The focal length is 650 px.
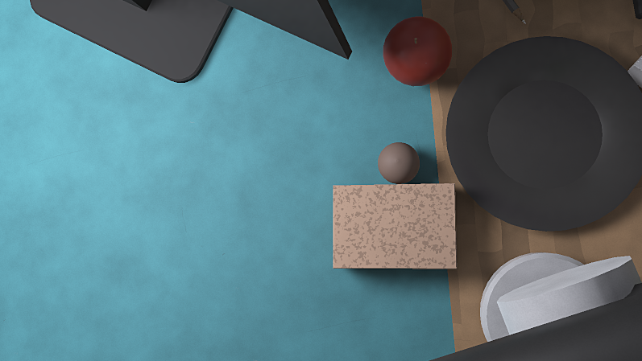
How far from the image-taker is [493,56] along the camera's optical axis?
1.997ft

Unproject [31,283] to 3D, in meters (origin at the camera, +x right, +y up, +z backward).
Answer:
(-0.307, -0.109, -0.694)

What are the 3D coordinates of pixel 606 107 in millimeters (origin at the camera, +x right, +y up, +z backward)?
(264, 68, -592)

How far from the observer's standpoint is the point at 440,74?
595mm

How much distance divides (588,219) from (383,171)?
190mm

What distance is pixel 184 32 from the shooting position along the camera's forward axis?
67.7 cm

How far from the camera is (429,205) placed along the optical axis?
58.2 cm

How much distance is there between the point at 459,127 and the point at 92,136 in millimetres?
386

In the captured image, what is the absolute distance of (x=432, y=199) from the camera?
58.2 cm

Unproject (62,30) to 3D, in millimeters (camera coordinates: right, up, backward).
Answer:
(-284, 165, -714)

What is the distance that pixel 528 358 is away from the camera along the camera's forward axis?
343 mm

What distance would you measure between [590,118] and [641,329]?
31.8 centimetres

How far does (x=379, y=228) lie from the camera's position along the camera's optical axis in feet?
1.929

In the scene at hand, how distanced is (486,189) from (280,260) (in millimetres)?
213

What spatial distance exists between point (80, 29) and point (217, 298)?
12.78 inches

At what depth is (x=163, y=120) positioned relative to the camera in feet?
2.240

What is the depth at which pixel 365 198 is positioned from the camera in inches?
23.35
